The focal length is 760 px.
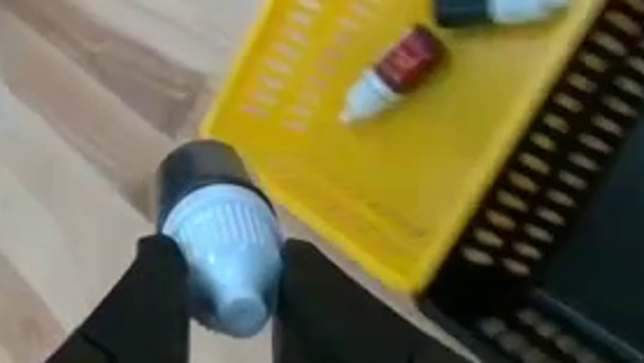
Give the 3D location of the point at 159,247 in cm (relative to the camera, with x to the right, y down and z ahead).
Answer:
(-2.2, 0.9, 10.0)

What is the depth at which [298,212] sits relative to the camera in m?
0.278

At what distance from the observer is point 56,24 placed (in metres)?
0.472

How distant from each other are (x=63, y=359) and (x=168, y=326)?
12mm

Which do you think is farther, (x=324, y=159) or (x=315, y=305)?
(x=324, y=159)

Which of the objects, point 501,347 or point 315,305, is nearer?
point 315,305

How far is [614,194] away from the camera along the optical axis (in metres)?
0.281

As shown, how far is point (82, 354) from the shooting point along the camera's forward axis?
0.228 feet

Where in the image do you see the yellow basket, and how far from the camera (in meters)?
[438,36], 0.318 meters

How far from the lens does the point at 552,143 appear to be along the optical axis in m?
0.257

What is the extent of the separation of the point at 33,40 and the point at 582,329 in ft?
1.224

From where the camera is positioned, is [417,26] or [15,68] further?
[15,68]

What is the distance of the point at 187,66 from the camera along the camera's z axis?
15.80 inches

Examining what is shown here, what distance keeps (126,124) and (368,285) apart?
0.177 m

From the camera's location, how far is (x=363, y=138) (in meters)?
0.331

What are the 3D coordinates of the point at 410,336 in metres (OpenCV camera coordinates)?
(0.008, 0.015, 0.079)

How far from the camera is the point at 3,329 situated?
0.460 m

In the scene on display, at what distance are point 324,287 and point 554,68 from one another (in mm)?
168
